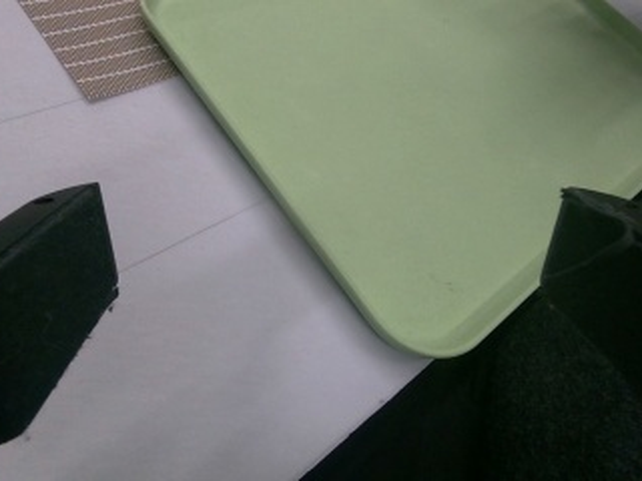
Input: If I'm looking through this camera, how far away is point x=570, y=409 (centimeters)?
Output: 23.1 cm
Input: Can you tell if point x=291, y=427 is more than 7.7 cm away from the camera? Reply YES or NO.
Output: YES
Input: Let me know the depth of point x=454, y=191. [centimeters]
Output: 24.8 cm
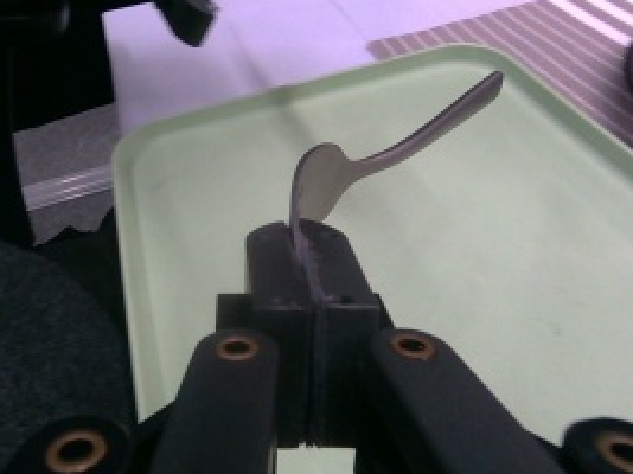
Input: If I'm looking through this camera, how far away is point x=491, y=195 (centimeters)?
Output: 28.5 cm
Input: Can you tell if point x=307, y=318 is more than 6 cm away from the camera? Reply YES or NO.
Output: YES
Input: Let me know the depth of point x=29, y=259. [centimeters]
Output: 30.2 cm
